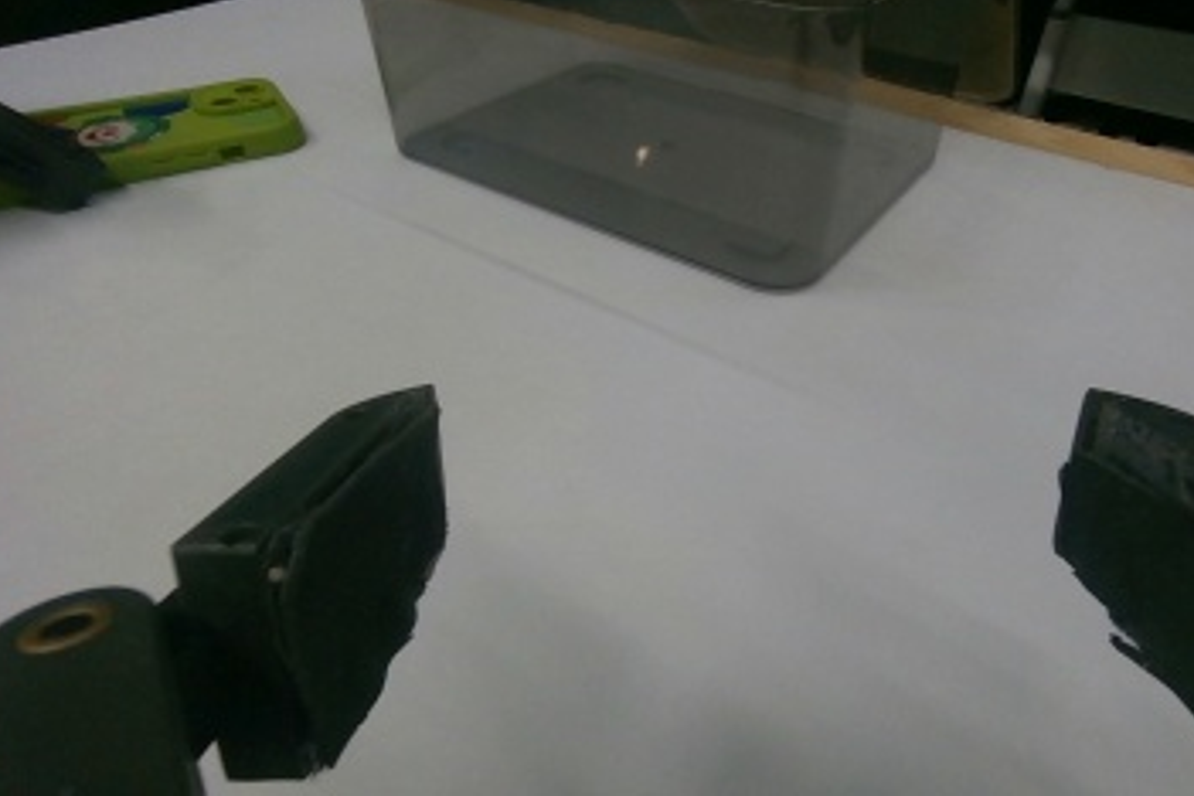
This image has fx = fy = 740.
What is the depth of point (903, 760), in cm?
15.2
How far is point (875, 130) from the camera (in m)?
0.268
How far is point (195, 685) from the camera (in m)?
0.063
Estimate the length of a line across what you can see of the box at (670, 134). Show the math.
Actual size ≈ 24.6 cm
Edges: (396, 134), (937, 134)
Apparent size = 937 - 396 = 541 px
